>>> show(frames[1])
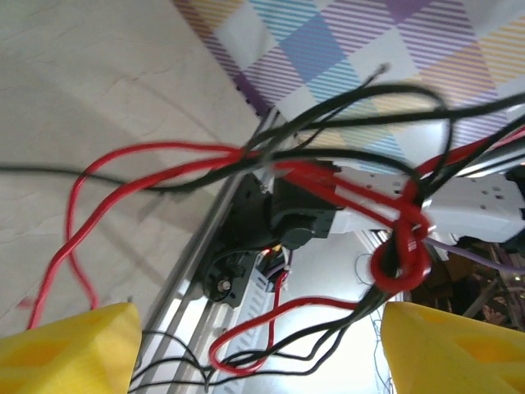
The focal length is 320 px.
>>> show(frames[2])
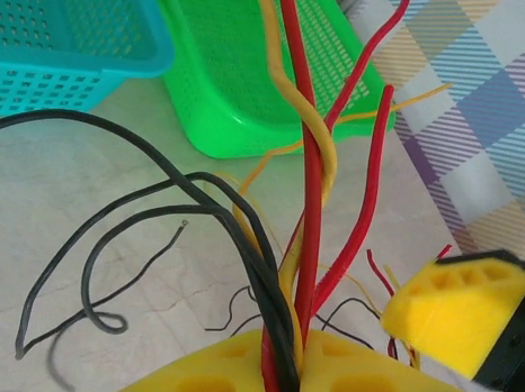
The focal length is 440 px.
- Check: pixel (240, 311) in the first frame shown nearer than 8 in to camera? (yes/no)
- no
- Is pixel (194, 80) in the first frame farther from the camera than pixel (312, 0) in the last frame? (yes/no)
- no
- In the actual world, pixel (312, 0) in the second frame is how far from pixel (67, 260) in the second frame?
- 17.4 in
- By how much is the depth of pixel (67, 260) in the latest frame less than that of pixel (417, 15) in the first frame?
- 6.8 in
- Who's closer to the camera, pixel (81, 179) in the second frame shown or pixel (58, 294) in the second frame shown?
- pixel (58, 294) in the second frame shown
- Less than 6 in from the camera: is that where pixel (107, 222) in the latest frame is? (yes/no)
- no
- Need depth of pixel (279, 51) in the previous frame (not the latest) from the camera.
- 22.9 in
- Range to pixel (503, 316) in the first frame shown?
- 100.2 in
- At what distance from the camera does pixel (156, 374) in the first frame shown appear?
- 11.4 in
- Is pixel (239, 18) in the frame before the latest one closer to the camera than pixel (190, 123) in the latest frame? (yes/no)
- no
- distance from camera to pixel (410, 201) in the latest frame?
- 24.1 in
